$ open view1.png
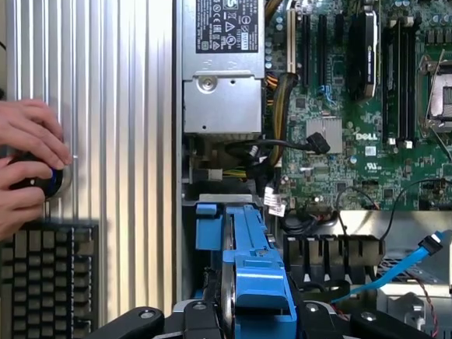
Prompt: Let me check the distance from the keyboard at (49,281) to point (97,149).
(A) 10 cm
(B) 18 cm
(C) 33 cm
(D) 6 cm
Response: B

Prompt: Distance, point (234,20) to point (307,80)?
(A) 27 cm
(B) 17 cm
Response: B

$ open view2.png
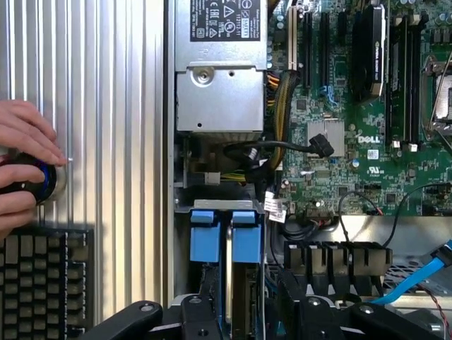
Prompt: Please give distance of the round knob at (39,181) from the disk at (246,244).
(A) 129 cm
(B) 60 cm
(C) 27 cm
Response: C

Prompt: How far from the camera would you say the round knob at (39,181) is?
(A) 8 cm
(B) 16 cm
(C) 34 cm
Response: C

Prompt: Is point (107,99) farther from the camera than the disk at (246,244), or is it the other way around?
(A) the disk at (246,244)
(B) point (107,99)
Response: B

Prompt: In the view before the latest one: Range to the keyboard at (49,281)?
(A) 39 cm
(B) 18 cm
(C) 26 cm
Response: A

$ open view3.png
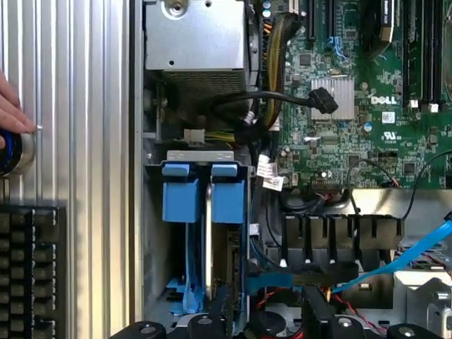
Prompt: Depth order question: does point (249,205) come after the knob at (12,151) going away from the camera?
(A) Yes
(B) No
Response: B

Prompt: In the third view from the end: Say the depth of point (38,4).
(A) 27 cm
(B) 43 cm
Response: B

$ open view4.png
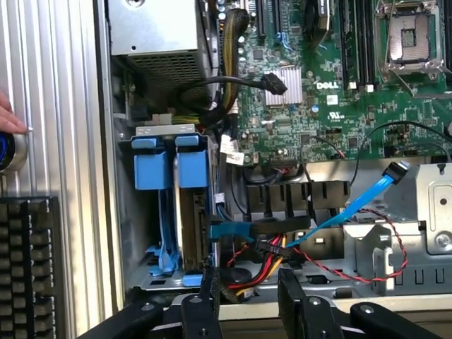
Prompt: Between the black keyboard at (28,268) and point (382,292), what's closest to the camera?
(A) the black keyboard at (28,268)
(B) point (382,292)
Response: B

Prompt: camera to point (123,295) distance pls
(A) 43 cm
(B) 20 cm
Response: B

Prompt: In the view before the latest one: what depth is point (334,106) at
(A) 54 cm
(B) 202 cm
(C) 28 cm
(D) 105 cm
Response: C

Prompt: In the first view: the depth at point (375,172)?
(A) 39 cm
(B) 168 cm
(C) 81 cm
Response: A

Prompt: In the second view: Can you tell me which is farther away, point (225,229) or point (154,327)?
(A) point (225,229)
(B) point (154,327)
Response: A

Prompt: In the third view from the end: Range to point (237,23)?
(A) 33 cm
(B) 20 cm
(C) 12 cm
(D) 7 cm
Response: B

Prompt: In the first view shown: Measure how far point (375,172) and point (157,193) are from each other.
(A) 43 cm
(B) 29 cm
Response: B

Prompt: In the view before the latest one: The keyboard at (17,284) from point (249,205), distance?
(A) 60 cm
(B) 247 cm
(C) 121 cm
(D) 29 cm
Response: D

